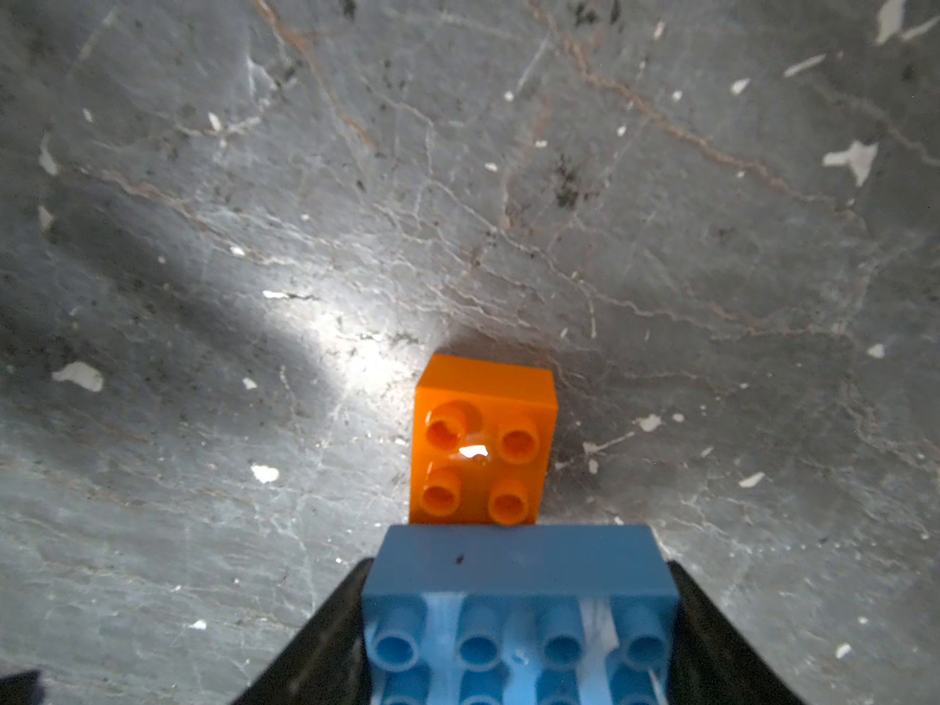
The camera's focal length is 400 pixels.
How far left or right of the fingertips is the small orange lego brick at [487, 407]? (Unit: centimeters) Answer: left 0.9
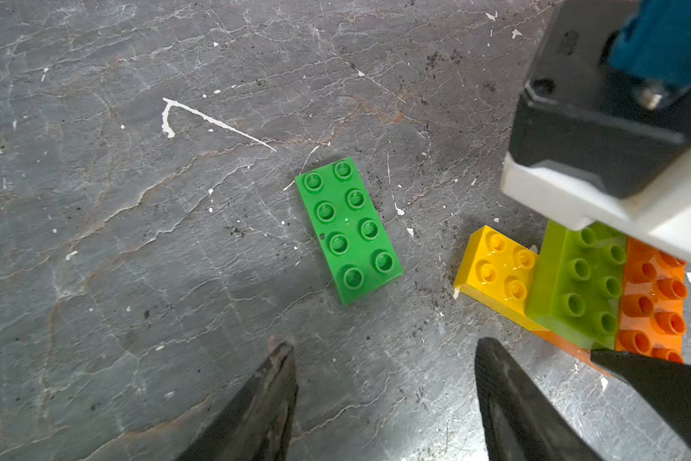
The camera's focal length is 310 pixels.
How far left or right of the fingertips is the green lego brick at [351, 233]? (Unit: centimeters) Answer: left 1.8
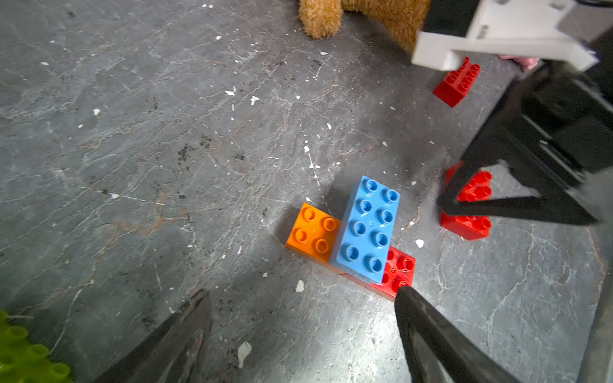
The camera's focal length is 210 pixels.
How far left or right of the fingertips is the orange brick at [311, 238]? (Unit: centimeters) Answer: right 0.4
